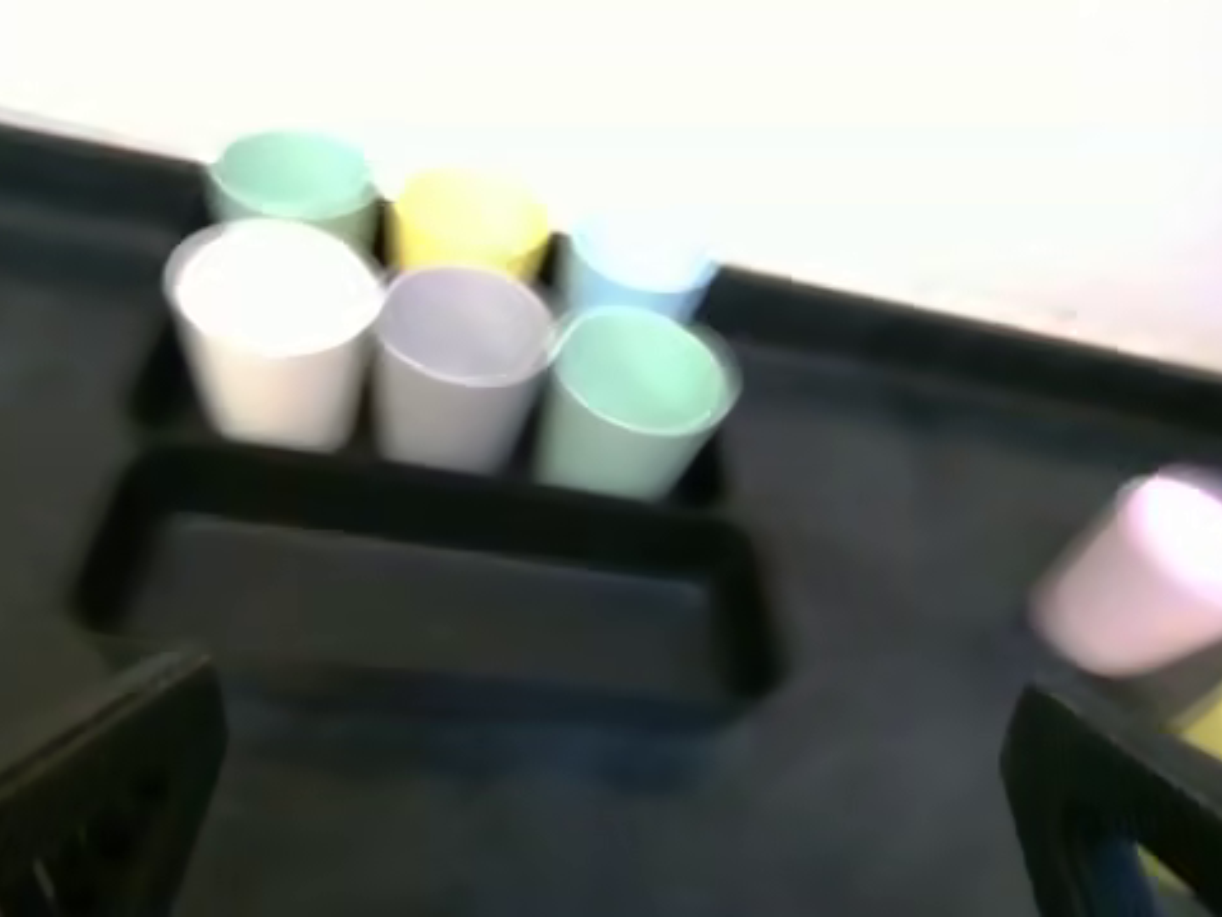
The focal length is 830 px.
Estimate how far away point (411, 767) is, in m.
0.30
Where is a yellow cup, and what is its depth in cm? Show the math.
Location: (472, 220)
Endpoints: (394, 215), (549, 229)
Size in the image = √((549 - 394)² + (229 - 215)²) = 156 px
Actual size ≈ 7.5 cm
Depth = focal length · actual size / size in the image = 830 · 7.5 / 156 = 39.9 cm
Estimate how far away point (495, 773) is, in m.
0.31
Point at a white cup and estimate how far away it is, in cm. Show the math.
Location: (273, 291)
Endpoints: (251, 442), (282, 223)
Size in the image = √((282 - 251)² + (442 - 223)²) = 221 px
Actual size ≈ 9.6 cm
Depth = focal length · actual size / size in the image = 830 · 9.6 / 221 = 36.1 cm
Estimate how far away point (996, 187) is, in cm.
45.1
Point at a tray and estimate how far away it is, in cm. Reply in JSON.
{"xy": [421, 589], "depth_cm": 35.6}
